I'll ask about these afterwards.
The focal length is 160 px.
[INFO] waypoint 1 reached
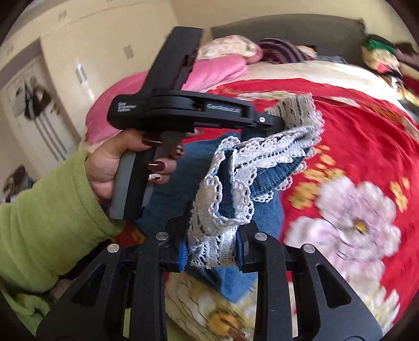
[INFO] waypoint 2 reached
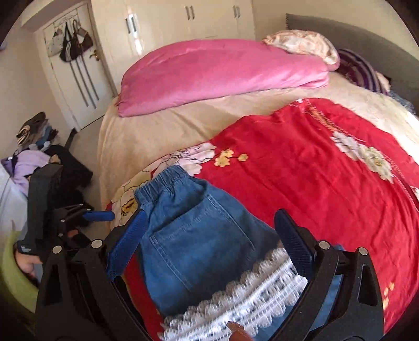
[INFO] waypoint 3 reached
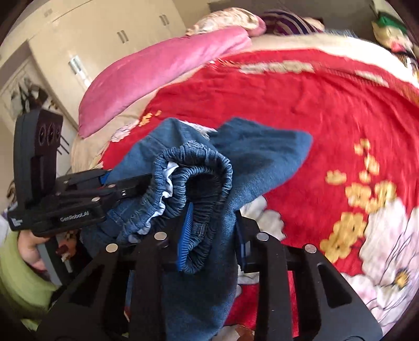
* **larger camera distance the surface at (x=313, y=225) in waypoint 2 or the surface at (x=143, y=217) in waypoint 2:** the surface at (x=313, y=225) in waypoint 2
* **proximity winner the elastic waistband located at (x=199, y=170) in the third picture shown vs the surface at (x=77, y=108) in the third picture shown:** the elastic waistband located at (x=199, y=170) in the third picture shown
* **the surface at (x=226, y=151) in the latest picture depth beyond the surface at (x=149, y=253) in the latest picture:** 3.4 inches
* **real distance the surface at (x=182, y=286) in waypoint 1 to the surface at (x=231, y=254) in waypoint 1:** 4.6 inches
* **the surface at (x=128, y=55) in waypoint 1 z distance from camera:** 69.7 inches
